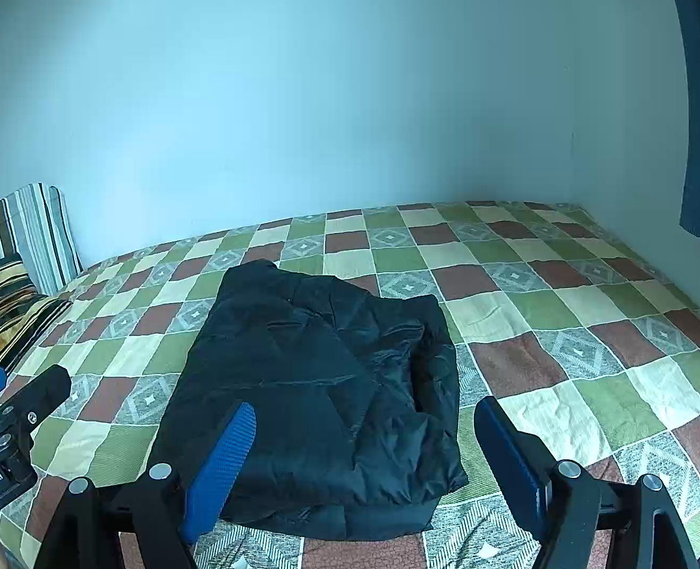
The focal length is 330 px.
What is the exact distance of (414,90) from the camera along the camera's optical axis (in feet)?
2.61

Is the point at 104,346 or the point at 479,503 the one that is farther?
the point at 104,346

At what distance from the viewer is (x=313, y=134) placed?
0.86 m

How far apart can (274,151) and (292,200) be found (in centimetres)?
16.3

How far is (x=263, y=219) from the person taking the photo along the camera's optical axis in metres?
0.97

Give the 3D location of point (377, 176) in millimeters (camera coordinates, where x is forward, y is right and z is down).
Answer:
(913, 77, -316)

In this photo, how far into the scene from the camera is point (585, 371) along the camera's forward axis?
0.31 meters

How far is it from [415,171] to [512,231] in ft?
1.12

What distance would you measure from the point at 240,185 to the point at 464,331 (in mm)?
796

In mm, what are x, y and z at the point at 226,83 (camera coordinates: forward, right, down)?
(785, -371, -608)

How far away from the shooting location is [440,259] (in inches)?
24.39

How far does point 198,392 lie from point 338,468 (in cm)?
14.3

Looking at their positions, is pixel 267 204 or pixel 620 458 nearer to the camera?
pixel 620 458

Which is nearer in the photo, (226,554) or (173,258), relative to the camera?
(226,554)

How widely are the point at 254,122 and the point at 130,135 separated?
1.525ft

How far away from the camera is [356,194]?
936 mm

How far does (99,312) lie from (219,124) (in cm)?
62.7

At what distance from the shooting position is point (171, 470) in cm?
6.6

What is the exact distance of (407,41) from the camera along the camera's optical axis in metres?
0.73

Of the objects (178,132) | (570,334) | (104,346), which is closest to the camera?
(570,334)

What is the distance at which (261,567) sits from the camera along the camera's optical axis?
0.585 feet

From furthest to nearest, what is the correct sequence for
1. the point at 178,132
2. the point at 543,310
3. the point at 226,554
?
the point at 178,132
the point at 543,310
the point at 226,554

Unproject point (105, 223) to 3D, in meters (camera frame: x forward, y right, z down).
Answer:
(0.967, -0.931, -0.260)
